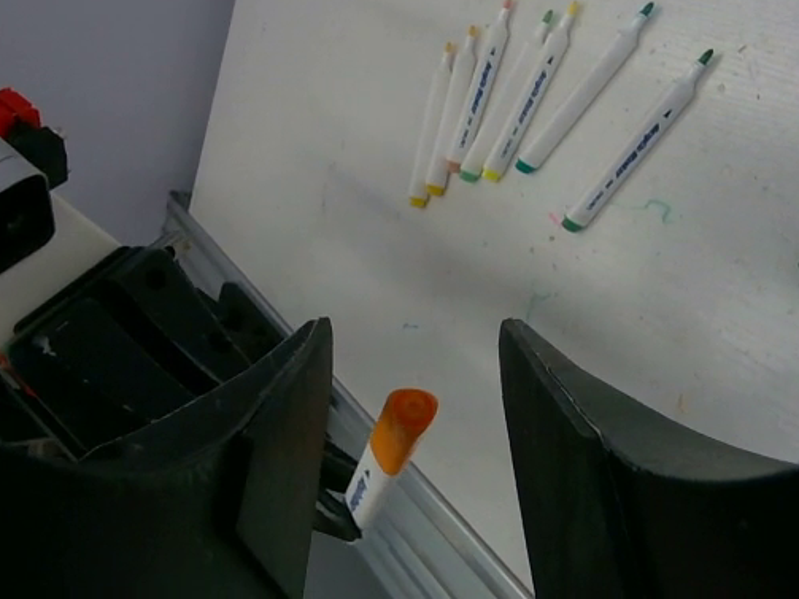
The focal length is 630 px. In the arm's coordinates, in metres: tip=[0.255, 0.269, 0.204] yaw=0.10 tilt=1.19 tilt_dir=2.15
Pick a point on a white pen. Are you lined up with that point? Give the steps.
White pen: pixel (679, 97)
Spot straight below the gripper: (742, 295)
Error right in the picture ≈ -0.021 m
Error up in the picture ≈ 0.093 m
Picture right, in the arm's axes = (cos(yaw), sin(yaw)) = (cos(0.10), sin(0.10)) = (0.995, 0.100)
Picture up, in the arm's axes = (-sin(yaw), cos(yaw)) = (-0.100, 0.995)
Move = error right × picture right + error up × picture up = -0.021 × (0.995, 0.100) + 0.093 × (-0.100, 0.995) = (-0.030, 0.090) m
New position = tip + move = (0.255, 0.269) + (-0.030, 0.090) = (0.225, 0.359) m
Distance to move = √((-0.030)² + 0.090²) = 0.095 m
Lined up (within 0.02 m)? 0.095 ≥ 0.02, so no
